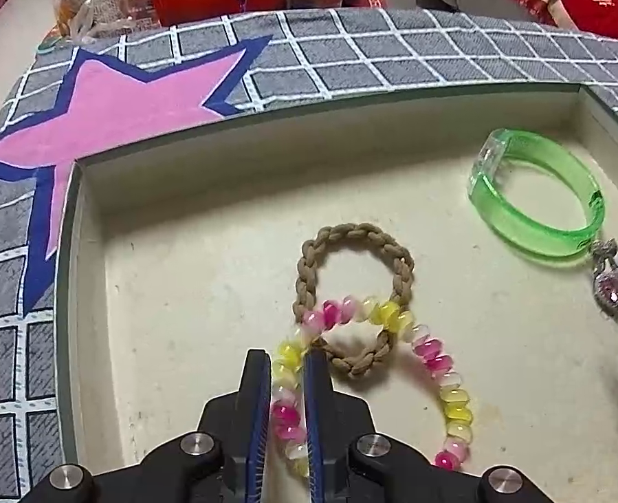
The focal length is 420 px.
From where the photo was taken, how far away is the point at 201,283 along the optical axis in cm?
16.3

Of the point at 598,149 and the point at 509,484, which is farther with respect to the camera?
the point at 598,149

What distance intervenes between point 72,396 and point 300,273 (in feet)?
0.30

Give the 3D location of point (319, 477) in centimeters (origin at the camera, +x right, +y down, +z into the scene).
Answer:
(0.2, 4.2, 7.2)

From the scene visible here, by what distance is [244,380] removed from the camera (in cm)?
10.0

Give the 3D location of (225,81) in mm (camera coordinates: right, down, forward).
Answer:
(-53, -111, 257)

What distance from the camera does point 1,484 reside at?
109 millimetres

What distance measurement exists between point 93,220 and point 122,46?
20.3cm

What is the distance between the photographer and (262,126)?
174mm

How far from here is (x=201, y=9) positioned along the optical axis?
540 mm

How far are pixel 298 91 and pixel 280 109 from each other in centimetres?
8.3

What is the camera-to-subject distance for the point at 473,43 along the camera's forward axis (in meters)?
0.31

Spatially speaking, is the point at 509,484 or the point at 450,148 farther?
the point at 450,148

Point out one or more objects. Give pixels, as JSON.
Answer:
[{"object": "pink-and-yellow bead bracelet", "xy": [423, 354]}]

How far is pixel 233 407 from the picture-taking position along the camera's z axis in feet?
0.29

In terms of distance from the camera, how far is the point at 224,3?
20.90 inches

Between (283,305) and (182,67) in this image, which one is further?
(182,67)

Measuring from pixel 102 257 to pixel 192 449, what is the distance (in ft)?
0.39
